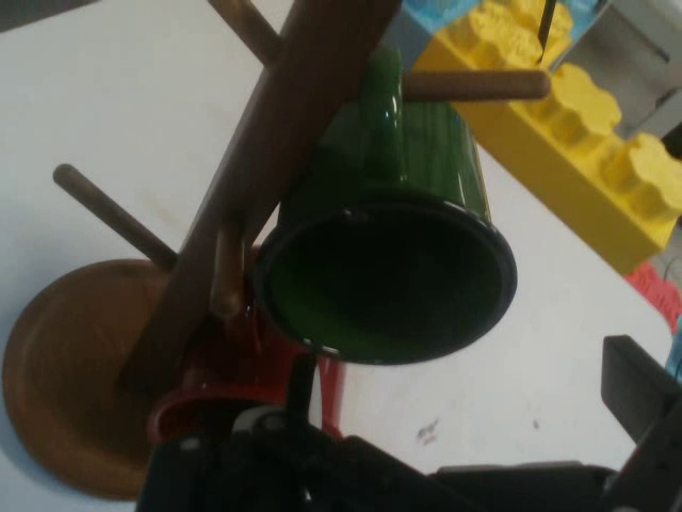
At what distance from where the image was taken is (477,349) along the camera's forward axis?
508 millimetres

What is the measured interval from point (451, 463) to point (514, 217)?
0.26 meters

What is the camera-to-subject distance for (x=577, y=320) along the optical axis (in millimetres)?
578

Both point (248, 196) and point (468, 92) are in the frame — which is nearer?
point (468, 92)

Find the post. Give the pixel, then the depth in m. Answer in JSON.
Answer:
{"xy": [289, 140], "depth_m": 0.216}

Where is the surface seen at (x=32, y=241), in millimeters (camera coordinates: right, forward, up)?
(-187, 394, 8)

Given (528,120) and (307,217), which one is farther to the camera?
(528,120)

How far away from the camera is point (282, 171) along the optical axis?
0.23 meters

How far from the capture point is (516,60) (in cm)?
84.4

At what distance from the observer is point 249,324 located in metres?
0.29

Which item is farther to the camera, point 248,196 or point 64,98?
point 64,98

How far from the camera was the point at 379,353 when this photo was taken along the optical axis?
25.0cm

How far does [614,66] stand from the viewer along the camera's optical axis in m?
1.80

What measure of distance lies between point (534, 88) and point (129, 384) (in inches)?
10.45

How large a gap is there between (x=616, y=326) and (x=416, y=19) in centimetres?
46.7

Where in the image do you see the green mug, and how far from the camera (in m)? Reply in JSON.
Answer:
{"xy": [425, 181], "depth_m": 0.202}

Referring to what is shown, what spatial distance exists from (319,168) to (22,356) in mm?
221

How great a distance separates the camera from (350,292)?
0.884ft

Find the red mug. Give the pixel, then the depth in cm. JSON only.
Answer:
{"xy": [214, 368], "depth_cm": 29.7}

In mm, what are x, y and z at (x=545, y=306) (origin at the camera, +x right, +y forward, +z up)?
(178, 569, -45)
